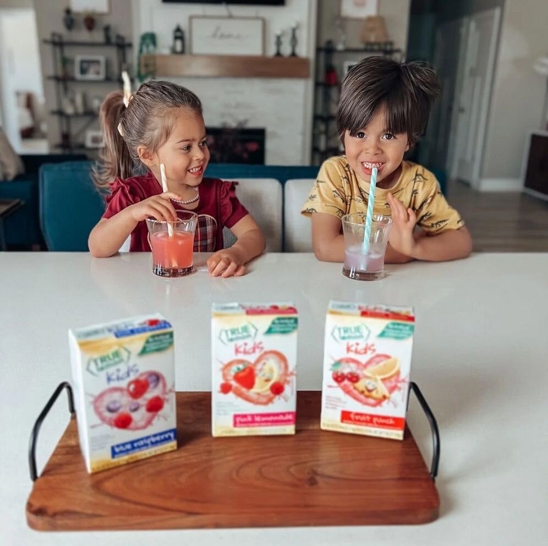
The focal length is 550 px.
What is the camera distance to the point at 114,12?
5.45m

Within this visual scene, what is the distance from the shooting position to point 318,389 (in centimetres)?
70

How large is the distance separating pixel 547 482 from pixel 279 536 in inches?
11.1

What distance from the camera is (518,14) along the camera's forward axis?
5762mm

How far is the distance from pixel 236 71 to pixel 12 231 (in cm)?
287

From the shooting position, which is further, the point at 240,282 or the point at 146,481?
the point at 240,282

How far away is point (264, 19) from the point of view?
5.32 m

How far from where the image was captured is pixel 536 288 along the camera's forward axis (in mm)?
1093

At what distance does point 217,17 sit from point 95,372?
5.48m

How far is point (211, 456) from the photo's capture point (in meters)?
0.55

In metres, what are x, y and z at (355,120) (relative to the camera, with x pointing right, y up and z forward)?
(0.17, 0.33, 1.17)

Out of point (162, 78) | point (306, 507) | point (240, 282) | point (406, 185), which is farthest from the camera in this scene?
point (162, 78)

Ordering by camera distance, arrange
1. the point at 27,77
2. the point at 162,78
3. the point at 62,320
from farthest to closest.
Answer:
the point at 27,77 → the point at 162,78 → the point at 62,320

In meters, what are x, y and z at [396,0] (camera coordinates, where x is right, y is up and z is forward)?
(1.24, 2.75, 5.52)

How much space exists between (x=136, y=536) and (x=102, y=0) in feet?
19.5

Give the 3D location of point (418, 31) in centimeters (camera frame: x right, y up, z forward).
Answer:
(217, 362, 819)

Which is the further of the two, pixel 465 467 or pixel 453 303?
pixel 453 303

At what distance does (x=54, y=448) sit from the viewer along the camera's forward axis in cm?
57

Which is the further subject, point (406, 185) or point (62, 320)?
point (406, 185)

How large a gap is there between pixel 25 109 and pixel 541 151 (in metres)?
8.12

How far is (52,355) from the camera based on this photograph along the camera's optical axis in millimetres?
766

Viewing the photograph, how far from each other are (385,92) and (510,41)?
18.5 ft

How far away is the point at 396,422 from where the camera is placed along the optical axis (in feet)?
1.88
